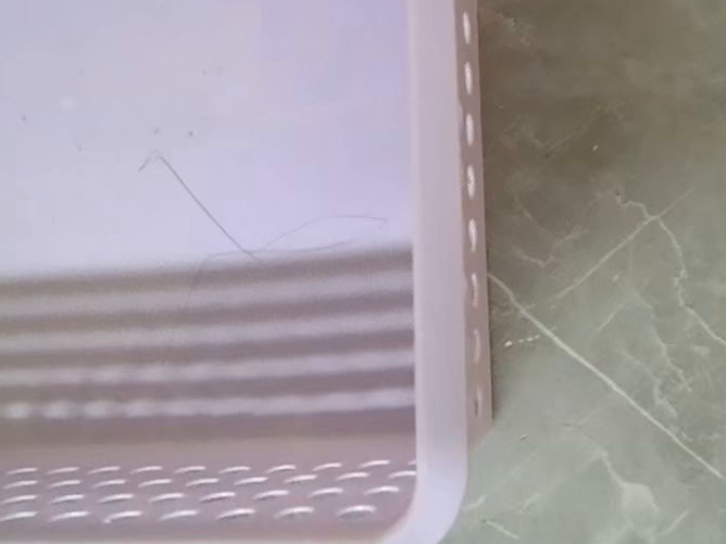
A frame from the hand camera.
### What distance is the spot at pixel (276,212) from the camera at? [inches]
The depth is 10.4 in.

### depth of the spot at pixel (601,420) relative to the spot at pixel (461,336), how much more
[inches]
Close to 2.7 in.

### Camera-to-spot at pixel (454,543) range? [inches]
9.4 in from the camera.

